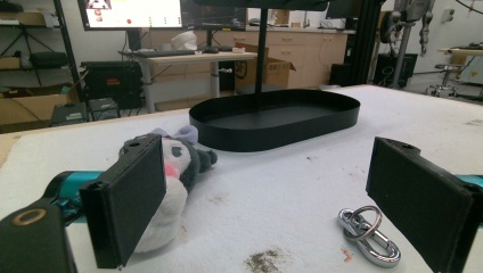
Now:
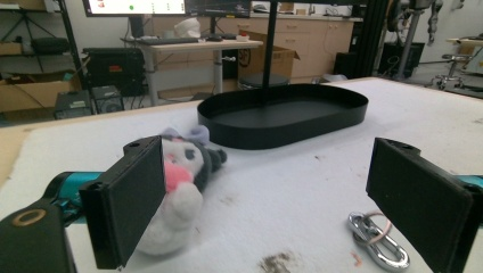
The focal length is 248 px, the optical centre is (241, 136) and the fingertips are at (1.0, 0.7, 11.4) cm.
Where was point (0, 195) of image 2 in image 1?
out of view
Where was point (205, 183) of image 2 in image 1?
[193, 182]
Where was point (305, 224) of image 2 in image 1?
[295, 222]
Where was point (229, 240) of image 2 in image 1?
[216, 238]
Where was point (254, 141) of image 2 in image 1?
[246, 144]
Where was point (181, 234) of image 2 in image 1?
[165, 232]
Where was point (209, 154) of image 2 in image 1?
[197, 153]
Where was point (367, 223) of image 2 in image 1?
[357, 219]
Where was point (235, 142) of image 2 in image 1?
[226, 145]
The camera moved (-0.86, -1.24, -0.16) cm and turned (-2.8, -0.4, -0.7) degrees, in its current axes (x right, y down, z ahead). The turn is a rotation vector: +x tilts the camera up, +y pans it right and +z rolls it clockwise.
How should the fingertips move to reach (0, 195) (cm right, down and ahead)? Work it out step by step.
Same point in image 1: out of view, so can't triangulate
Depth by eye ≈ 21.8 cm
Right of the camera ≈ -21.4 cm
Down from the camera ≈ 5.2 cm
From the fingertips = (right, down, depth) − fingertips = (-21.4, 5.2, 21.8) − (1.0, 0.7, 11.4) = (-22.4, 4.5, 10.4) cm
If I closed now, would that point be between the fingertips? no
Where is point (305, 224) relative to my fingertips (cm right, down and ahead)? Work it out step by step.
Same point in image 1: (295, 222)
Lens distortion: small
Without the rotation = (295, 222) rotated by (2.8, 0.4, 0.7) degrees = (295, 209)
Disparity in y = 209 − 224 = -15 px
Pixels from centre = 209 − 136 = 73 px
Depth = (focal length × move down − pixels from centre × move ahead) ÷ disparity = (248 × (-1.24) − 73 × (-0.16)) ÷ (-15) = (-307.52 − (-11.68)) ÷ (-15) = -295.84 ÷ (-15) = 19.7 cm
Right of the camera = (x − centre x) × depth ÷ focal length = (305 − 241) × 19.7 ÷ 248 = 5.1 cm
Down from the camera = (y − centre y) × depth ÷ focal length = (224 − 136) × 19.7 ÷ 248 = 7.0 cm
From the fingertips = (right, down, depth) − fingertips = (5.1, 7.0, 19.7) − (1.0, 0.7, 11.4) = (4.1, 6.3, 8.3) cm
If I closed now, would that point be between the fingertips? no
